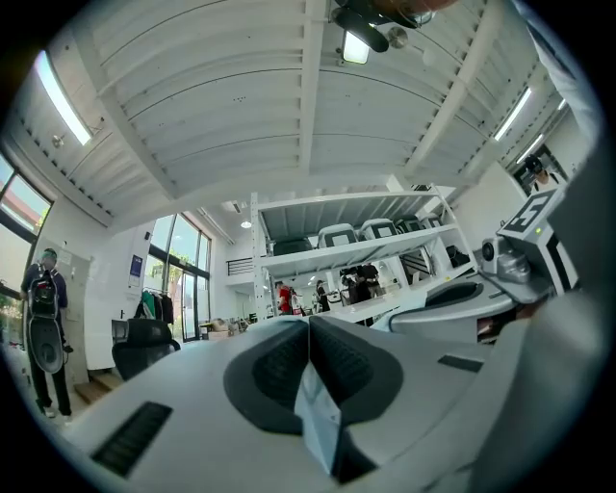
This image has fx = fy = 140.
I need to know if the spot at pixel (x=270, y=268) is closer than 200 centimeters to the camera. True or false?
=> true
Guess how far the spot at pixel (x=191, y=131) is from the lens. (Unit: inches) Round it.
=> 43 inches
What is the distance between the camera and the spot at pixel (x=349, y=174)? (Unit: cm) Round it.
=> 202 centimeters
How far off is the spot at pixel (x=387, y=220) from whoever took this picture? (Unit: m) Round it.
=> 1.16 meters
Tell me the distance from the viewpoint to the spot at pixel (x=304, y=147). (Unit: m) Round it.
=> 1.51 meters
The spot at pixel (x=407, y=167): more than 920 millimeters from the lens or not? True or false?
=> true
